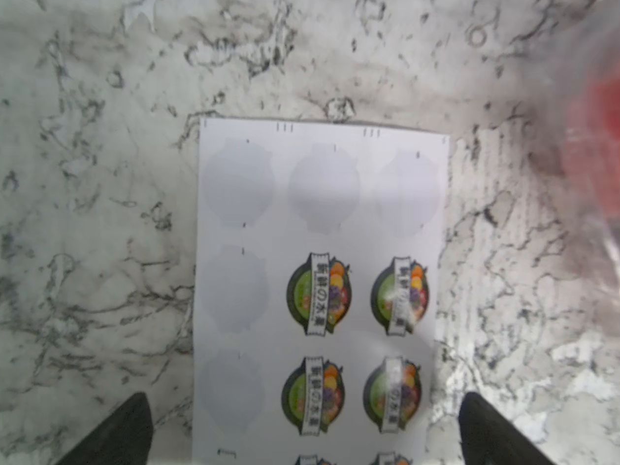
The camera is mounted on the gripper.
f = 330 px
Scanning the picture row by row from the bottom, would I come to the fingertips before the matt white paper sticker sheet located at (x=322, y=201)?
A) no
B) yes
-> B) yes
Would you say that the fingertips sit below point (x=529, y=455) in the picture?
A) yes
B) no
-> B) no
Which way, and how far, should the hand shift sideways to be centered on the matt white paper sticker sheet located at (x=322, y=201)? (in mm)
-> right by 7 millimetres
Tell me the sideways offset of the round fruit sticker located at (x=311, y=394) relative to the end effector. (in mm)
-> right by 4 millimetres
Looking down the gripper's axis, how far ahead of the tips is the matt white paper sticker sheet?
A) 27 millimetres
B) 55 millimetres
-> A) 27 millimetres
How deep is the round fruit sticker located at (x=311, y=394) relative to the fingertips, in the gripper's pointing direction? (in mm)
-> 6 millimetres
